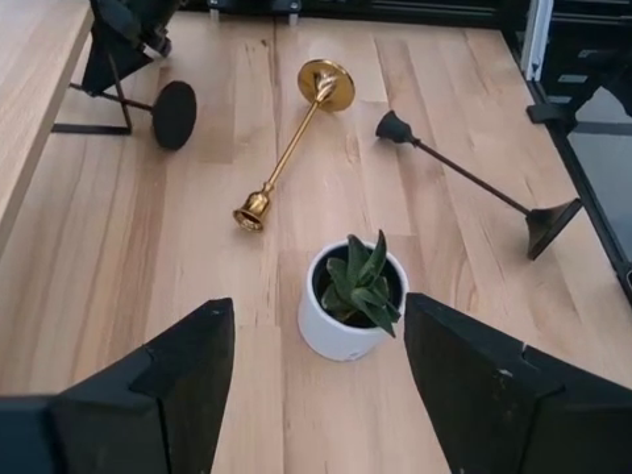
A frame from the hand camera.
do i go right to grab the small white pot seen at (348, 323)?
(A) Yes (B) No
A

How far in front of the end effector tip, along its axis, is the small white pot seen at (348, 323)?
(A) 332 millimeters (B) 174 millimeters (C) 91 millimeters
B

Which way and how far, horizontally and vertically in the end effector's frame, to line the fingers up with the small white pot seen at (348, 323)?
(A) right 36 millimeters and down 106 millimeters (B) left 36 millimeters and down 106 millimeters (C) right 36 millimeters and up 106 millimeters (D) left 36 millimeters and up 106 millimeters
A

